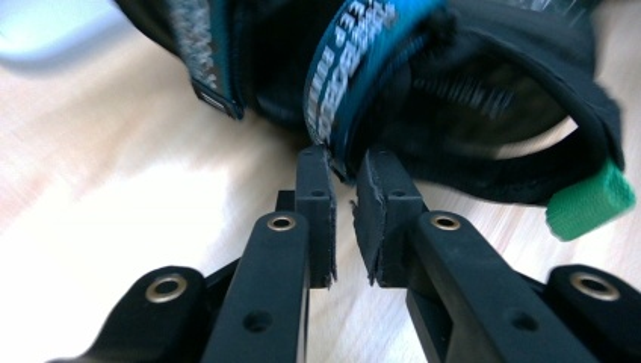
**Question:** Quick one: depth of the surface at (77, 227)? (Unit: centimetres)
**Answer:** 13.3 centimetres

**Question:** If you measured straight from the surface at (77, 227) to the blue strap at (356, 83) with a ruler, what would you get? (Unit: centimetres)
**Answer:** 12.6 centimetres

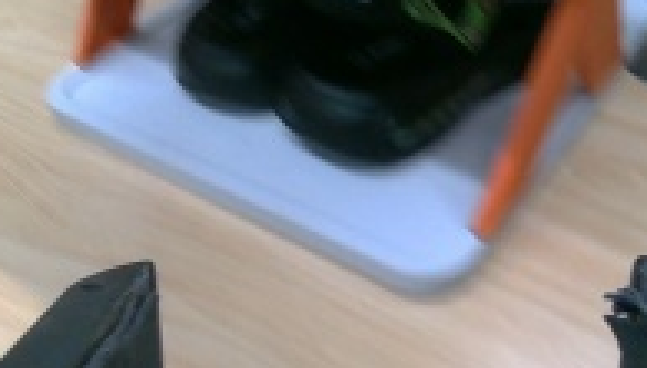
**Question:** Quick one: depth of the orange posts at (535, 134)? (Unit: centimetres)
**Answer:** 27.2 centimetres

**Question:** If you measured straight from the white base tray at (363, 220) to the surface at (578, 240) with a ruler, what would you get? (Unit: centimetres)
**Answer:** 8.9 centimetres

